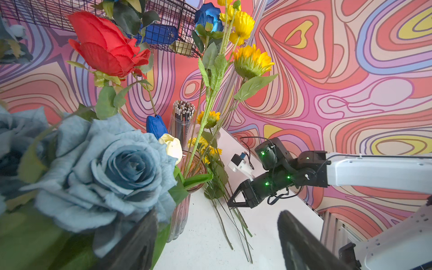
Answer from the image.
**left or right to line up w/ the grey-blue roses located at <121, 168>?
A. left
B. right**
A

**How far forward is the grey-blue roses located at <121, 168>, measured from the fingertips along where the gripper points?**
1.7cm

